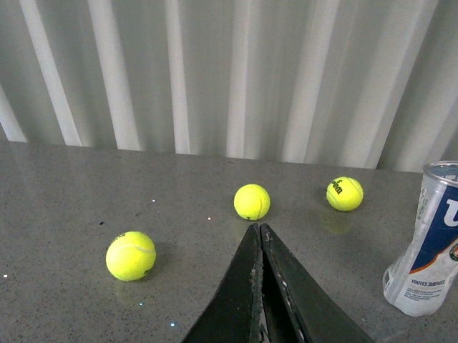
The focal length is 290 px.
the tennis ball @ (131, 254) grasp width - 2.6 in.
